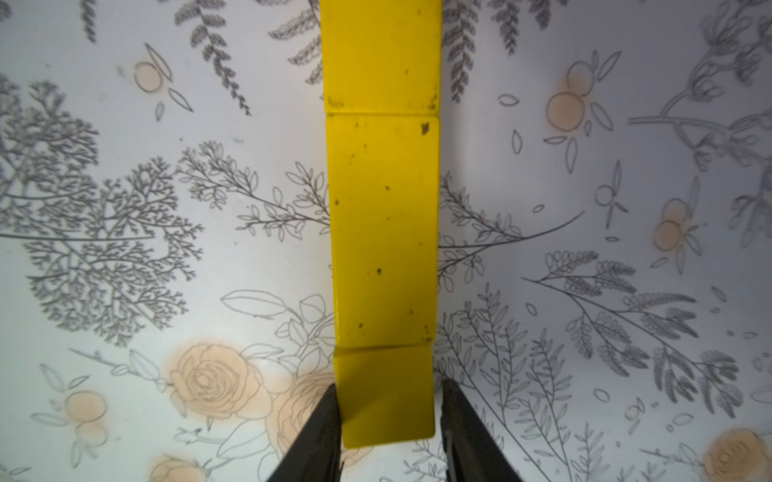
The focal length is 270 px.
Estimate depth: the small yellow block located at (384, 380).

0.082m

How far left or right should I steer the arm to line up with the small yellow block located at (384, 380)?

left: 0.002m

From the gripper's perspective, how far above or below its aim is the small yellow block located at (384, 380)?

up: 0.016m

